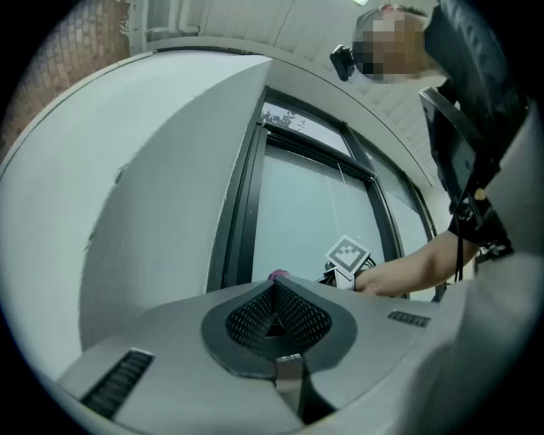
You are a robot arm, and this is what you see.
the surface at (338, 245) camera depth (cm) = 22.9
